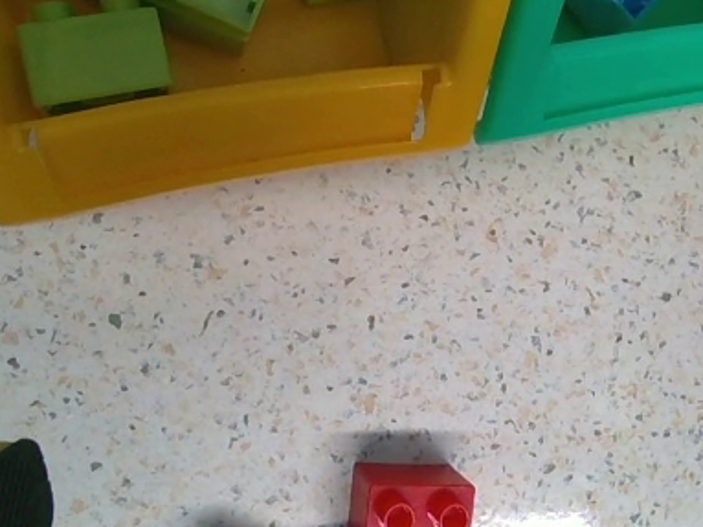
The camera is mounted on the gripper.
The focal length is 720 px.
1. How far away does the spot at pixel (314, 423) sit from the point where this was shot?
215 mm
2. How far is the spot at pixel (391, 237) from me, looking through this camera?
218 mm
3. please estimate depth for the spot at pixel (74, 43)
163 mm
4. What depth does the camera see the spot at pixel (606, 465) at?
238 mm
